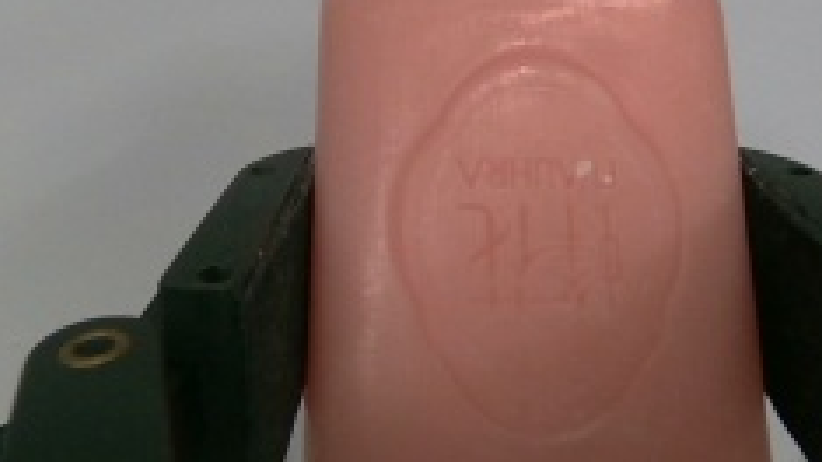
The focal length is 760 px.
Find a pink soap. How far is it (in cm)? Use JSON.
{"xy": [536, 411], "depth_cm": 7.9}
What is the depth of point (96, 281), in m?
0.164
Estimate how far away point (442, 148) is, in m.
0.083
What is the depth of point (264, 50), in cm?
19.1
